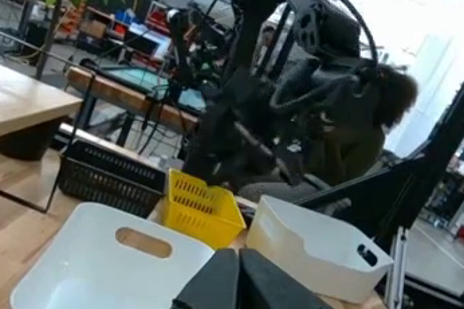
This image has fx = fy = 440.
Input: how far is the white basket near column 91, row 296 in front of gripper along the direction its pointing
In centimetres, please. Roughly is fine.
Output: 27
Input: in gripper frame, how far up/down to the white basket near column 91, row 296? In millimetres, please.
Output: down by 180
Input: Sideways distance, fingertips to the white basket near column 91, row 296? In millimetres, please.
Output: left by 120
